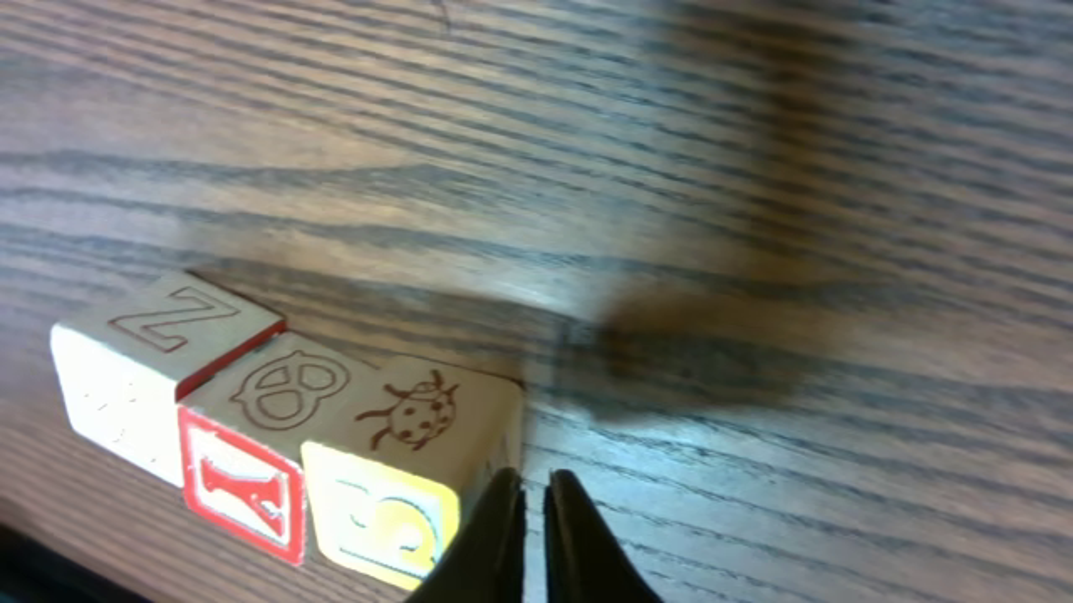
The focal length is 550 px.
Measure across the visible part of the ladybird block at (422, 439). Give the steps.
True size ≈ 4.4 cm
Edges: (326, 555), (477, 374)
Apparent size = sqrt((477 - 326)^2 + (555 - 374)^2) = 236 px
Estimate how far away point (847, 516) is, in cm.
9.7
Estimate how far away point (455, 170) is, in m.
0.095
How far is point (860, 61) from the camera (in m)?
0.070
